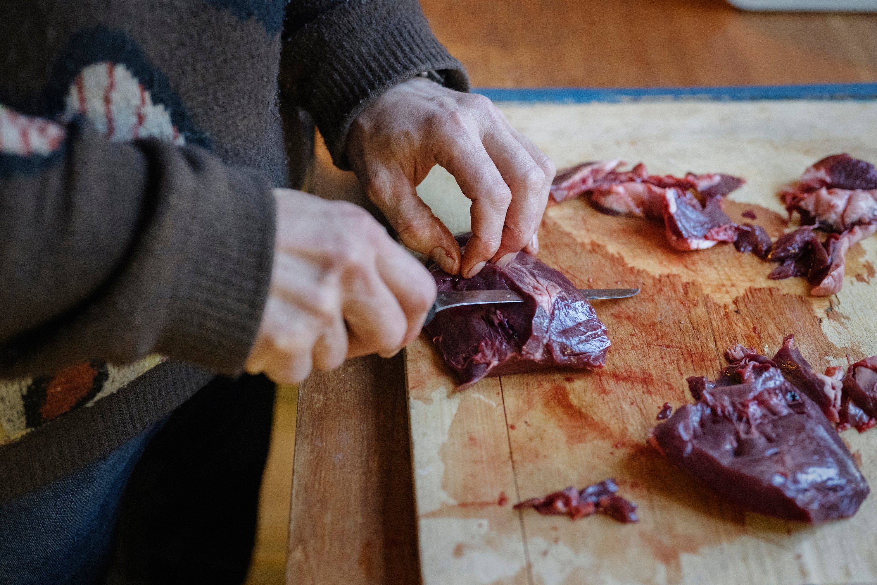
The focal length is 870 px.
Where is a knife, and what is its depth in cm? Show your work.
Location: (511, 297)
Edge pixels: (436, 301), (638, 290)
Span in the image = sqrt((638 - 436)^2 + (301 - 290)^2) = 202 px
True span ≈ 11.2 cm
Distance from the camera = focal length * true span / span in the image = 870 * 11.2 / 202 = 48.2 cm
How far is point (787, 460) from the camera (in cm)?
42.3
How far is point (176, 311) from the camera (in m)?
0.339
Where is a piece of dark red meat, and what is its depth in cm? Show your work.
Location: (766, 449)
Edge pixels: (676, 410), (866, 495)
Span in the image = sqrt((866 - 676)^2 + (495 - 410)^2) = 208 px
True span ≈ 10.2 cm
Distance from the camera = focal length * true span / span in the image = 870 * 10.2 / 208 = 42.7 cm
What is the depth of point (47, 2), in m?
0.359
